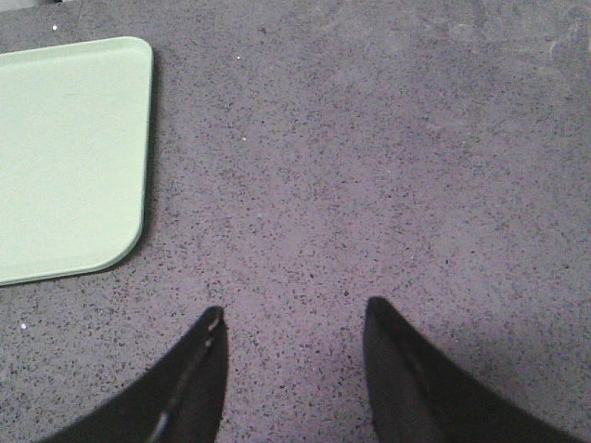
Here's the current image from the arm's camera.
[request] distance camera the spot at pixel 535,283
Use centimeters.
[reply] 30.6 centimeters
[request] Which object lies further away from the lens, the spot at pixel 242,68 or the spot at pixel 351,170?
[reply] the spot at pixel 242,68
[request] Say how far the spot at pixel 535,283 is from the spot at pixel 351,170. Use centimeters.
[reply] 15.3 centimeters
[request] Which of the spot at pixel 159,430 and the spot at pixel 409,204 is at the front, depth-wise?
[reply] the spot at pixel 159,430
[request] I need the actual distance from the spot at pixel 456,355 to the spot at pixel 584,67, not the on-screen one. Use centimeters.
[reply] 29.8 centimeters
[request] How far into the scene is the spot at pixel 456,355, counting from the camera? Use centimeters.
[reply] 28.6 centimeters
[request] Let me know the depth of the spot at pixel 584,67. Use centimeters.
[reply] 41.0 centimeters
